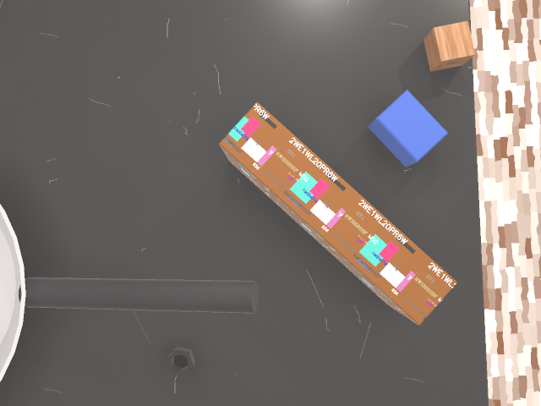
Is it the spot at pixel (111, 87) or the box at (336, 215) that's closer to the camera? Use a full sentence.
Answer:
Between the box at (336, 215) and the spot at pixel (111, 87), the nearer to the camera turns out to be the box at (336, 215).
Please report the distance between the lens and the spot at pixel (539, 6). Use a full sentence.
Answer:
From the viewpoint of this photo, the spot at pixel (539, 6) is 1301 mm away.
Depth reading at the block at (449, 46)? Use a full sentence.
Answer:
The picture puts the block at (449, 46) at a depth of 400 mm.
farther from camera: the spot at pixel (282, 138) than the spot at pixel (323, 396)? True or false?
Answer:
False
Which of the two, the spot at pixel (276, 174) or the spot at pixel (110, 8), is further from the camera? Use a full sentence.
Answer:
As for the spot at pixel (276, 174) and the spot at pixel (110, 8), the farther away is the spot at pixel (110, 8).
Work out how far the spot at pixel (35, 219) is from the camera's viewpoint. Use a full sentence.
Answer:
The distance between the lens and the spot at pixel (35, 219) is 420 mm.
